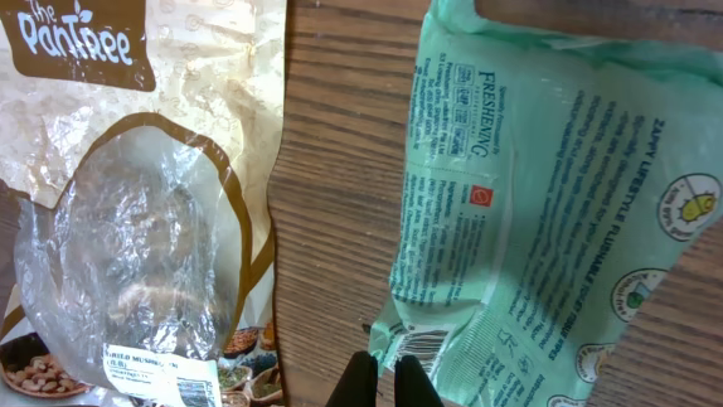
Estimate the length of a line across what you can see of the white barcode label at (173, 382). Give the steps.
Real size ≈ 5.1 cm
Opposite edges: (104, 371), (219, 390)
Apparent size = sqrt((219 - 104)^2 + (390 - 371)^2) = 117 px
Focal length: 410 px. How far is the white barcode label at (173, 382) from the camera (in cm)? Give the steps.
Depth = focal length * real size / apparent size = 410 * 5.1 / 117 = 17.9 cm
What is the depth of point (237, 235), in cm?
15.2
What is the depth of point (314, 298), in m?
0.17
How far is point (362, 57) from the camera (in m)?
0.13
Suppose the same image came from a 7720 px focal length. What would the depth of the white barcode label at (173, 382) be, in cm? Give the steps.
Depth = focal length * real size / apparent size = 7720 * 5.1 / 117 = 336.5 cm
